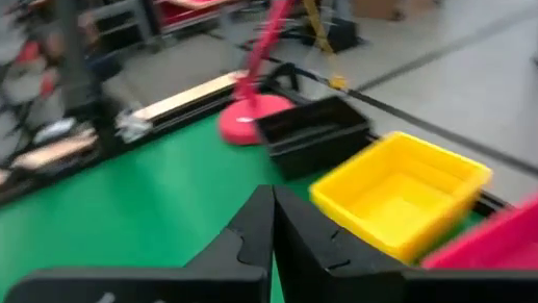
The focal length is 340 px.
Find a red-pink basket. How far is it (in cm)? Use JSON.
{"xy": [519, 242], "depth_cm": 31.4}
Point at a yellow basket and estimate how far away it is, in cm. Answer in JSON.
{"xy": [396, 195], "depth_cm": 41.8}
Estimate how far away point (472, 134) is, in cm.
166.6
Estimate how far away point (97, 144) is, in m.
0.67
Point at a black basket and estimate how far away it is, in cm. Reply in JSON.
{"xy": [304, 126], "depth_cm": 55.6}
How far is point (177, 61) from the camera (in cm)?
347.0
